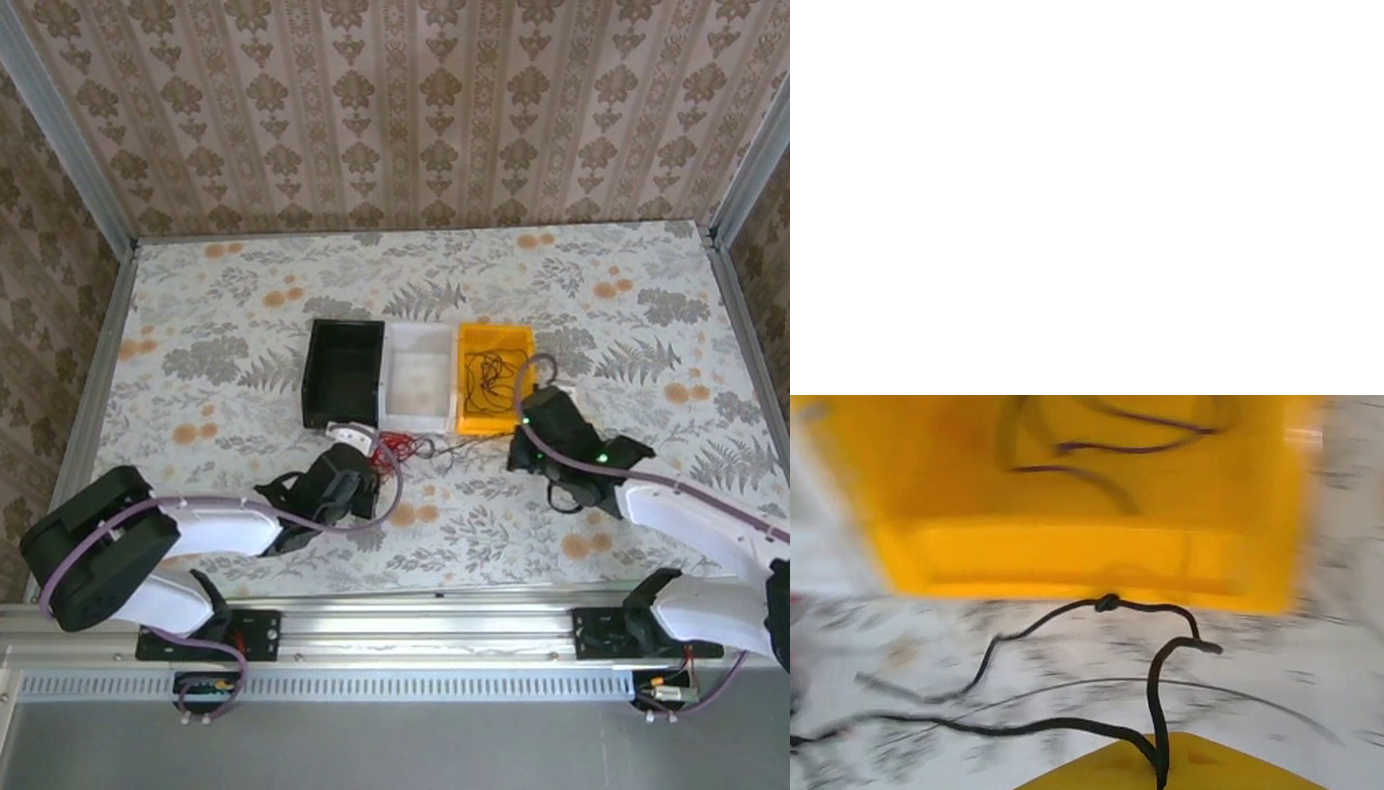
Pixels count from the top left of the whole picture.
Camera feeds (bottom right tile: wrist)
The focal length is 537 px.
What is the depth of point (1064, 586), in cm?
15.1
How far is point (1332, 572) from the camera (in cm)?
16.5
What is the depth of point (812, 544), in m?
0.160
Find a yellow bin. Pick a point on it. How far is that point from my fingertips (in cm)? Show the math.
Where the fingertips would meet: at (1159, 759), depth ≈ 9.3 cm
Yellow bin: at (1082, 563), depth ≈ 14.6 cm
Forward = object depth - fingertip depth = 14.6 - 9.3 = 5.3 cm
Right of the fingertips ≈ -2.0 cm
Down from the fingertips ≈ -3.3 cm
Total distance = √(forward² + right² + down²) = √(5.3² + (-2.0)² + (-3.3)²) = 6.6 cm
